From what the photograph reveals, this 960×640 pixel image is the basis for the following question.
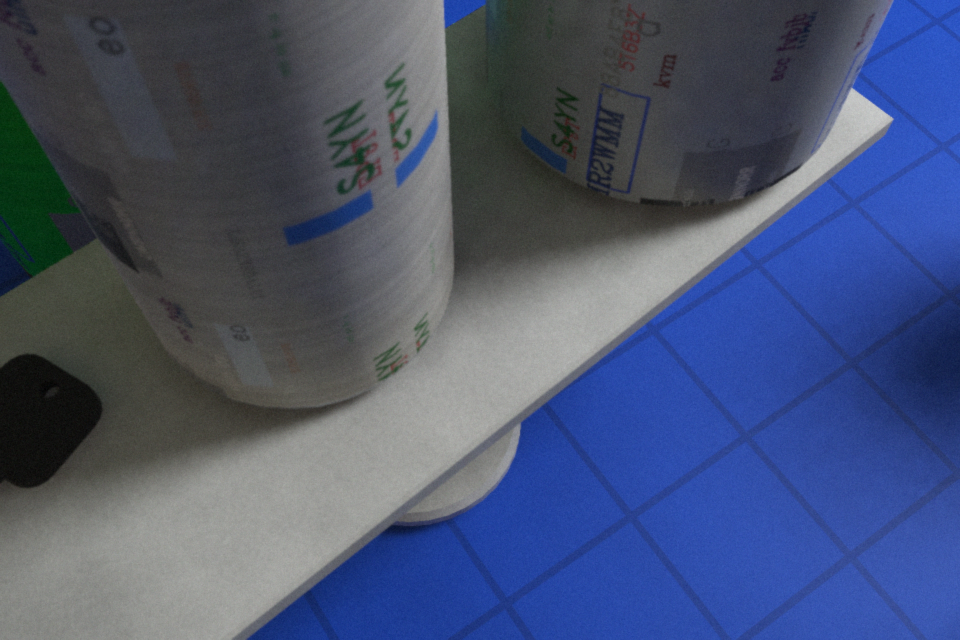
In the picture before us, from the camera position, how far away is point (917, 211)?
342 millimetres

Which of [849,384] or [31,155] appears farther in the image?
[849,384]

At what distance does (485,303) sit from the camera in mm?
214

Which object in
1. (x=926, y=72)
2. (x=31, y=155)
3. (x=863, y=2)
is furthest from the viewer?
(x=926, y=72)

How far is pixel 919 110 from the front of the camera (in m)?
0.364

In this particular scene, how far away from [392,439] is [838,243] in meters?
0.202

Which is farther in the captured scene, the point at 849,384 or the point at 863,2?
the point at 849,384

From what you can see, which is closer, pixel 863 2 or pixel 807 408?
pixel 863 2

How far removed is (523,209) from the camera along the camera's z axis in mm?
226

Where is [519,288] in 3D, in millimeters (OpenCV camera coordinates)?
(9, -7, 216)

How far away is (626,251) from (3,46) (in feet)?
0.452

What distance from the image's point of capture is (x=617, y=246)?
0.221 metres

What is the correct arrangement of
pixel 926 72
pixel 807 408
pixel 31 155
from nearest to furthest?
1. pixel 31 155
2. pixel 807 408
3. pixel 926 72

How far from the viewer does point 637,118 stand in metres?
0.196

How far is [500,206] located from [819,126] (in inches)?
2.82

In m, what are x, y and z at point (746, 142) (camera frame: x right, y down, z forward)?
(0.055, -0.036, 0.202)

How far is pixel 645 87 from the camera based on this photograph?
188 millimetres

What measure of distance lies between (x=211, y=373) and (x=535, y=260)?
0.075 metres

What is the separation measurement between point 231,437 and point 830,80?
14.0 cm

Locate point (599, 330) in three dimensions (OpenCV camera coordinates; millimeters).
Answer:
(26, 2, 211)

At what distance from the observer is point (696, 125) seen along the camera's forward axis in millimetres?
195

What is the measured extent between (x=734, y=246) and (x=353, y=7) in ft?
0.429

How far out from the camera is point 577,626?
0.274 m
